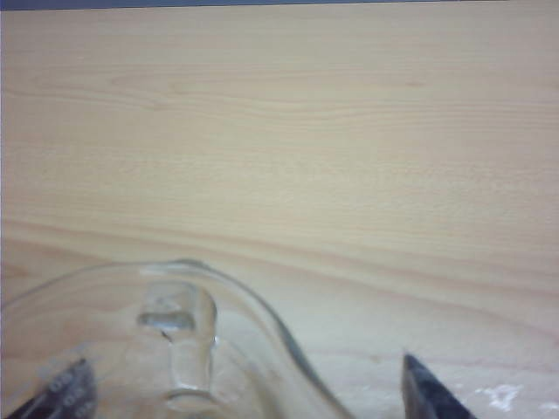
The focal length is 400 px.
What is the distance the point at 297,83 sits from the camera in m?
0.272

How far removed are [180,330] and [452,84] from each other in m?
0.225

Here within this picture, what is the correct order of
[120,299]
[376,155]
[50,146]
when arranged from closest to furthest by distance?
[120,299] < [376,155] < [50,146]

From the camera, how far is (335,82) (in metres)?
0.270

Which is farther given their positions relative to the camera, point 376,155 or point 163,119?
point 163,119

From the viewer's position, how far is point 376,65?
288mm

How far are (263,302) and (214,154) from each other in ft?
0.328

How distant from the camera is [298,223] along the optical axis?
0.168m

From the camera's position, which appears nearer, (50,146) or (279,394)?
(279,394)

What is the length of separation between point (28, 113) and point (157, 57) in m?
0.108

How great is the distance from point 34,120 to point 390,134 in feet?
0.722

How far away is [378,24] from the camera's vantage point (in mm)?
354

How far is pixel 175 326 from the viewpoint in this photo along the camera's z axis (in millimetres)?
133

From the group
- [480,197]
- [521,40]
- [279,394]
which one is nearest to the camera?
[279,394]

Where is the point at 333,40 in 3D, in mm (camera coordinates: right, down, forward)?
(40, -139, 330)

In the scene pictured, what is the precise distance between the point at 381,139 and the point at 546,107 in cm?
10.1

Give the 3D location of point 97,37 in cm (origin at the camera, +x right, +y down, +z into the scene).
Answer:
(-17.4, -15.9, 37.1)

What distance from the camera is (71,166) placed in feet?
0.692

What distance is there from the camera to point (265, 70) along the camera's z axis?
11.51 inches

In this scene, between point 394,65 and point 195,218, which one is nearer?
point 195,218

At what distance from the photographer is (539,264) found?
145 mm

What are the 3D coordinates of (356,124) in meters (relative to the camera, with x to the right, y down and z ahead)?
(0.041, -0.048, 0.226)

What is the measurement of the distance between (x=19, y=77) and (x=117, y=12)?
0.166m
